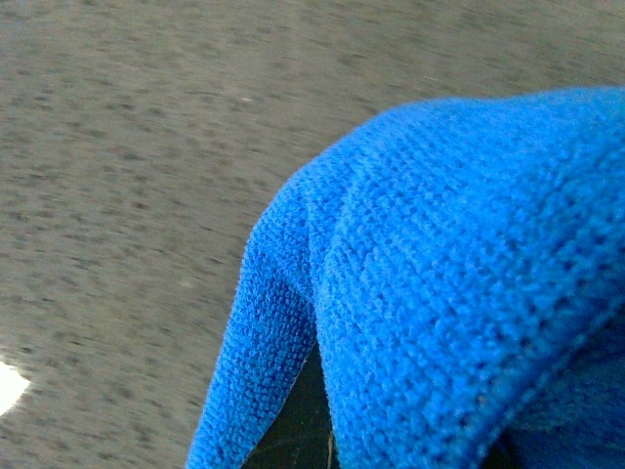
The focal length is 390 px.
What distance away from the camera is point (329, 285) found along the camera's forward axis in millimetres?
67

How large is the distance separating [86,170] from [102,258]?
0.103 feet

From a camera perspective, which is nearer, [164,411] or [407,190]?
[407,190]

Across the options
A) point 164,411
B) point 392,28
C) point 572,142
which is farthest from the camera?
point 392,28

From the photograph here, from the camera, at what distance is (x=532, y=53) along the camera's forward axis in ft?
0.462

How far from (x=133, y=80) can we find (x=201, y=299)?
8.2 centimetres

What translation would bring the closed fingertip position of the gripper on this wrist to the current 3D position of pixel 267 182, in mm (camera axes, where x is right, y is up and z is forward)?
(-23, 42, 32)

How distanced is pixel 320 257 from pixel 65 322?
99 millimetres

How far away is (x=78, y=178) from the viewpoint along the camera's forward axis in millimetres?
132

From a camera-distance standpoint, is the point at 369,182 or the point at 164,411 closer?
the point at 369,182

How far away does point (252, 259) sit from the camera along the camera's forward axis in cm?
9.2

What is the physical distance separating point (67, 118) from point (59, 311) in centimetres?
6.7

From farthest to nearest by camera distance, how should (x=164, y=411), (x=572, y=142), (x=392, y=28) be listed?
(x=392, y=28) > (x=164, y=411) > (x=572, y=142)

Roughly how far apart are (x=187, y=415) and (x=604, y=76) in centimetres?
18.6

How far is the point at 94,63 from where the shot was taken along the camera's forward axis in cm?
13.9

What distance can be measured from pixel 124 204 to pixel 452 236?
112 mm

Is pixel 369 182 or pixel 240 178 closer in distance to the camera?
pixel 369 182

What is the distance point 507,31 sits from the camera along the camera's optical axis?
14.2 centimetres

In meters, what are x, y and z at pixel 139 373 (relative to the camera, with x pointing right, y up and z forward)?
(-0.055, -0.043, 0.123)

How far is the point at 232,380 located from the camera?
93 millimetres

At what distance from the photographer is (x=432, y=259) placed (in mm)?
56

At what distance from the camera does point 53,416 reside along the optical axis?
0.121 m

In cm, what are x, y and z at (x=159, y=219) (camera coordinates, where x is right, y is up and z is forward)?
(-5.1, 0.7, 13.0)

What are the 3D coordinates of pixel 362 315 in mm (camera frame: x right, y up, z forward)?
(8, -12, 60)

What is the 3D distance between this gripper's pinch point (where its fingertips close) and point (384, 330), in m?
0.044

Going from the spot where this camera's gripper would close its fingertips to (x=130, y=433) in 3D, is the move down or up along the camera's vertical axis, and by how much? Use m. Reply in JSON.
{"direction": "down", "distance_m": 0.038}

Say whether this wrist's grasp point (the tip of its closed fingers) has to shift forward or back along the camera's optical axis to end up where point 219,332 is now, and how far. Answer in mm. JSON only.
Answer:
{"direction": "forward", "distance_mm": 24}
